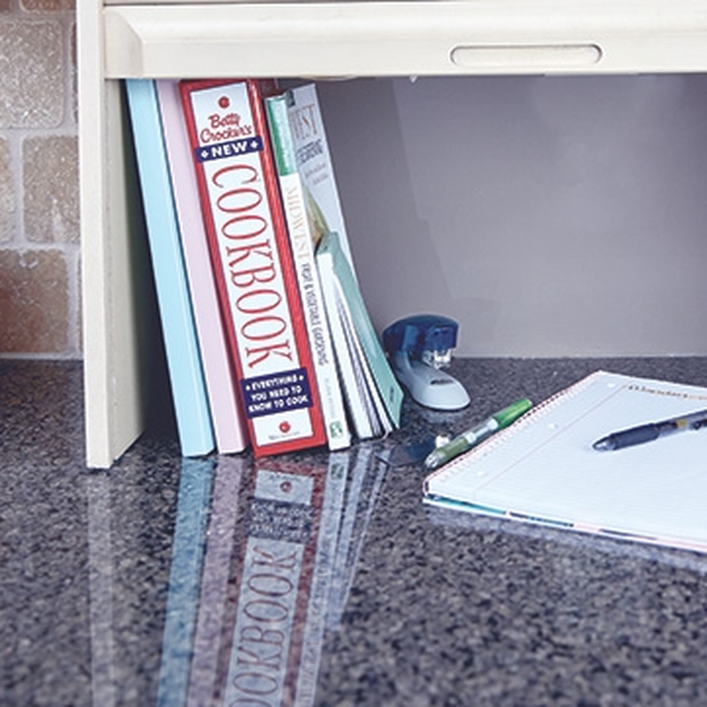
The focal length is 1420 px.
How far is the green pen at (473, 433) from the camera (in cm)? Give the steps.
Edges: (424, 465), (532, 402)
Physical size across the view ≈ 9.4 cm
Size in pixels = √((532 - 424)² + (465 - 402)²) = 125 px
Distance from the camera = focal length · physical size / size in pixels = 1420 · 9.4 / 125 = 106.8 cm
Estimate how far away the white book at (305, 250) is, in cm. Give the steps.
Edges: (278, 95), (340, 450)
Physical size across the view ≈ 26.7 cm
Size in pixels = √((340 - 278)² + (450 - 95)²) = 360 px
Distance from the camera = focal length · physical size / size in pixels = 1420 · 26.7 / 360 = 105.3 cm
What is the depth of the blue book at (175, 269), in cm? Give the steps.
Edges: (137, 79), (199, 458)
Physical size across the view ≈ 28.1 cm
Size in pixels = √((199 - 137)² + (458 - 79)²) = 384 px
Distance from the camera = focal length · physical size / size in pixels = 1420 · 28.1 / 384 = 103.9 cm
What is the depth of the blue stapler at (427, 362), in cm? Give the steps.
Edges: (429, 313), (430, 411)
Physical size across the view ≈ 8.6 cm
Size in pixels = √((430 - 429)² + (411 - 313)²) = 98 px
Distance from the camera = focal length · physical size / size in pixels = 1420 · 8.6 / 98 = 124.6 cm
